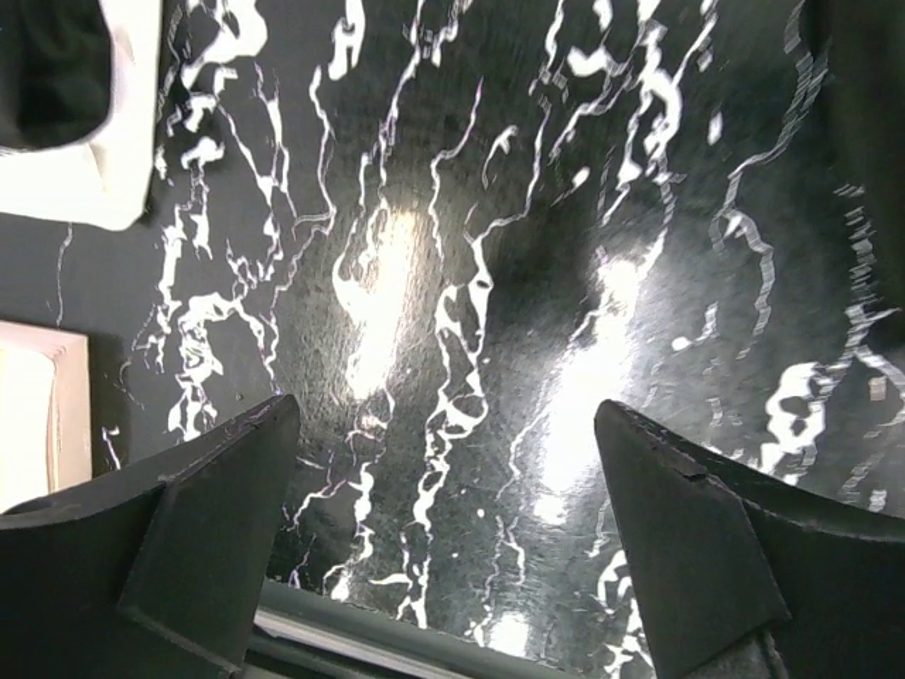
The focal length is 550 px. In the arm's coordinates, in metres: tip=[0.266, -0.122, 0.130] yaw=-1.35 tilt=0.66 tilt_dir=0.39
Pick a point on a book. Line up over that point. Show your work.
Book: at (45, 406)
Where the gripper would land: (483, 330)
Gap right in the picture ≈ -0.224 m
Gap up in the picture ≈ -0.045 m
Picture right, in the arm's axes = (cos(yaw), sin(yaw)) = (cos(-1.35), sin(-1.35)) = (0.219, -0.976)
Picture up, in the arm's axes = (-sin(yaw), cos(yaw)) = (0.976, 0.219)
Move = gap right · picture right + gap up · picture up = -0.224 · (0.219, -0.976) + (-0.045) · (0.976, 0.219) = (-0.093, 0.209) m
Target = tip + move = (0.266, -0.122) + (-0.093, 0.209) = (0.173, 0.087) m
Distance to move = √((-0.093)² + 0.209²) = 0.229 m
Lined up before moving (within 0.02 m)? 0.229 ≥ 0.02, so no
